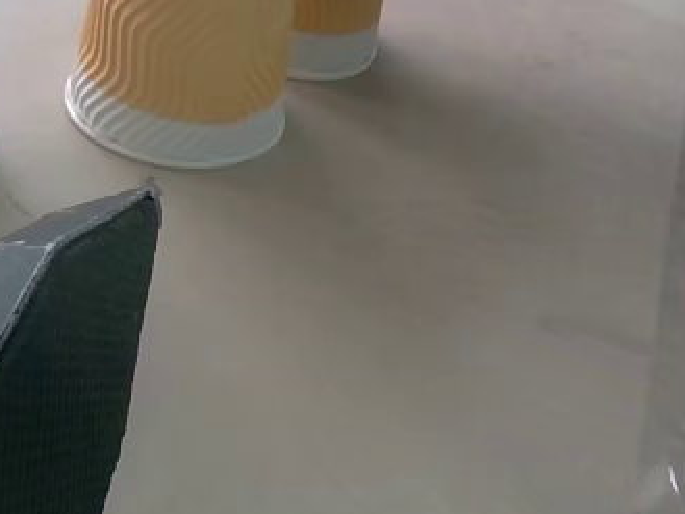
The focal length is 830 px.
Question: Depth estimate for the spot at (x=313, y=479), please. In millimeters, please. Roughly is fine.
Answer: roughly 196 mm

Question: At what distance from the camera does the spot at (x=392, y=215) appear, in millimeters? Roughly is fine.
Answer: roughly 270 mm

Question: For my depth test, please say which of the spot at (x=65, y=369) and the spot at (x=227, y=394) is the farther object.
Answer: the spot at (x=227, y=394)

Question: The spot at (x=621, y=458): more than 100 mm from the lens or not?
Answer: yes

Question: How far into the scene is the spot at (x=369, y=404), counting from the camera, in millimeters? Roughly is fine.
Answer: roughly 215 mm

